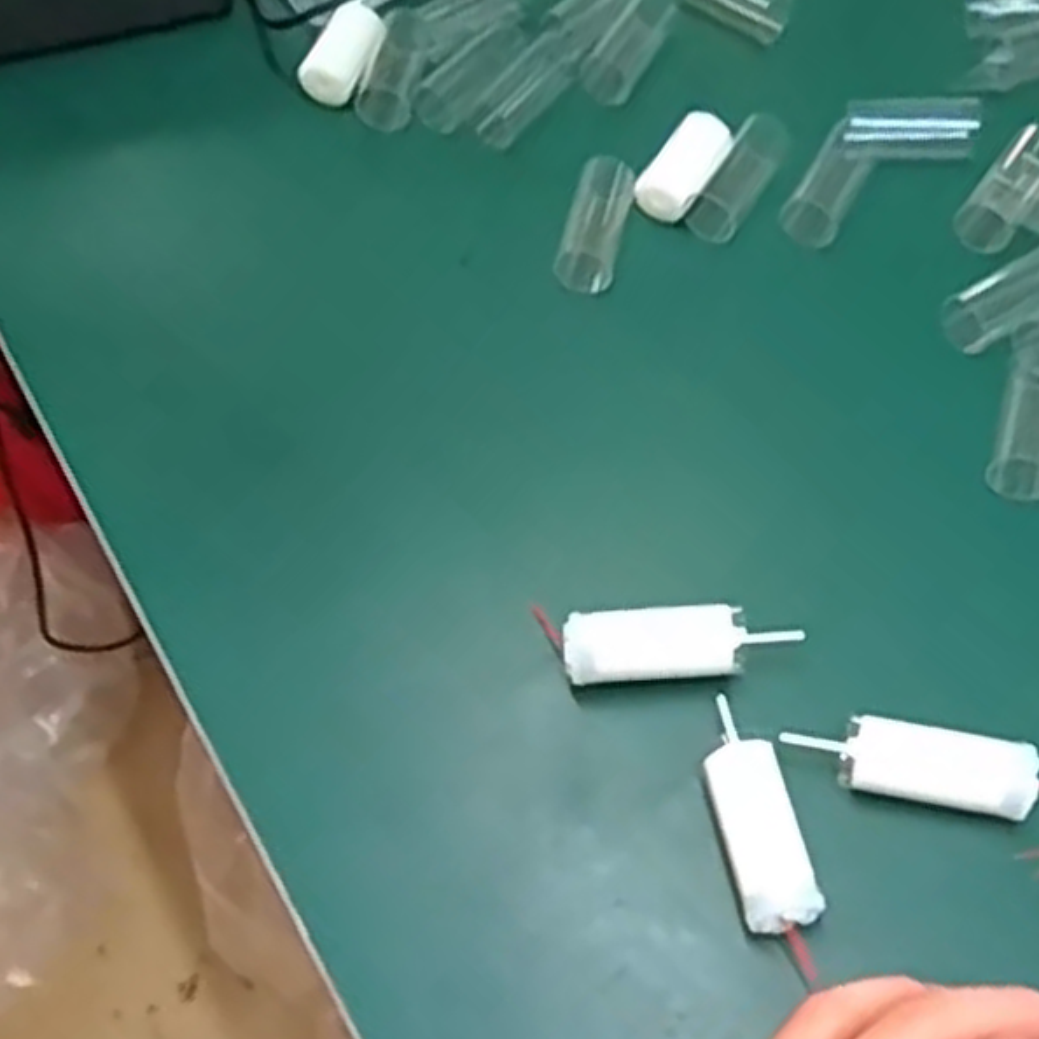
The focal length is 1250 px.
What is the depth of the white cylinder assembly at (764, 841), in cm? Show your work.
Opposite edges: (714, 698), (813, 991)
Real size ≈ 8.3 cm
Size in pixels = √((813 - 714)² + (991 - 698)²) = 309 px
Depth = focal length × real size / size in pixels = 1250 × 8.3 / 309 = 33.6 cm
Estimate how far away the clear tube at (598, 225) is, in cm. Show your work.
Opposite edges: (612, 156), (577, 293)
Real size ≈ 5.2 cm
Size in pixels = √((612 - 577)² + (293 - 156)²) = 141 px
Depth = focal length × real size / size in pixels = 1250 × 5.2 / 141 = 46.1 cm
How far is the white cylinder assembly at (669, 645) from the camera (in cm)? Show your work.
Opposite edges: (555, 645), (805, 640)
Real size ≈ 7.3 cm
Size in pixels = √((805 - 555)² + (645 - 640)²) = 250 px
Depth = focal length × real size / size in pixels = 1250 × 7.3 / 250 = 36.5 cm
